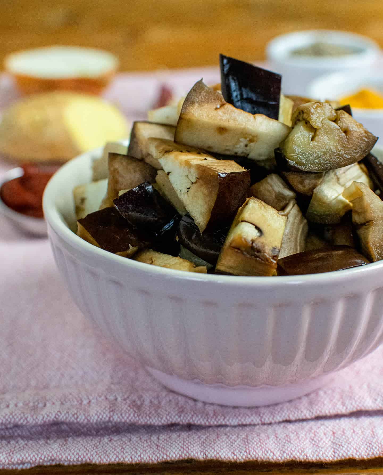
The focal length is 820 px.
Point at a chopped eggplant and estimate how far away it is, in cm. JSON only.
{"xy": [226, 126], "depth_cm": 28.7}
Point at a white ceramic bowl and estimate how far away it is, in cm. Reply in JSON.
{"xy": [316, 65], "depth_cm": 62.2}
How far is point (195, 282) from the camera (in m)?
0.255
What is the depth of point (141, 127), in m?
0.303
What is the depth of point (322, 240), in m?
0.293
